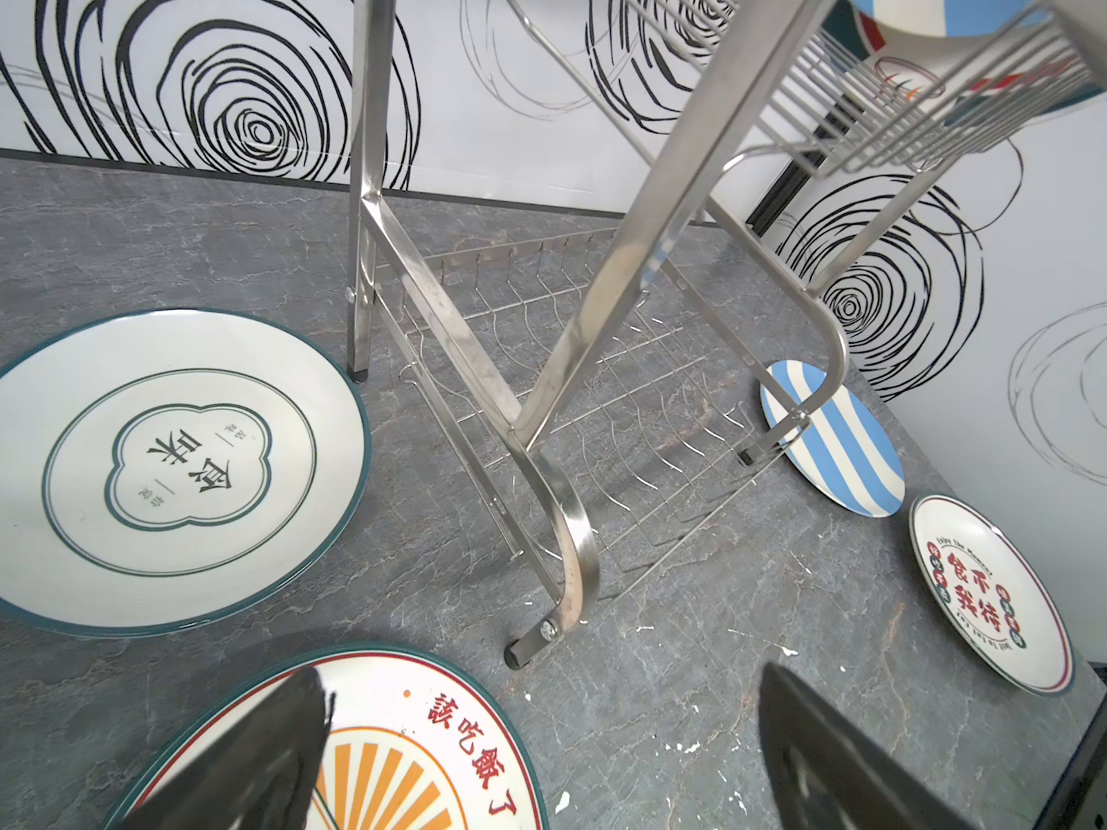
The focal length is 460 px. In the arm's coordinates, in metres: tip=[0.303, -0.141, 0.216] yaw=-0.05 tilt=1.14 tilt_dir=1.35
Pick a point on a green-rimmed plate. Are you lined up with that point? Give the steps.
Green-rimmed plate: at (427, 765)
Where the gripper would land if lowered straight down: (404, 754)
Gap right in the picture: about 0.012 m
Gap up in the picture: about -0.004 m
Picture right, in the arm's axes = (cos(yaw), sin(yaw)) = (cos(-0.05), sin(-0.05)) = (0.999, -0.050)
Picture up, in the arm's axes = (-sin(yaw), cos(yaw)) = (0.050, 0.999)
Move = gap right * picture right + gap up * picture up = 0.012 * (0.999, -0.050) + (-0.004) * (0.050, 0.999) = (0.012, -0.005) m
Goal = tip + move = (0.303, -0.141) + (0.012, -0.005) = (0.315, -0.146) m
Distance to move = sqrt(0.012^2 + (-0.005)^2) = 0.013 m
Lined up (within 0.02 m)? 0.013 < 0.02, so yes
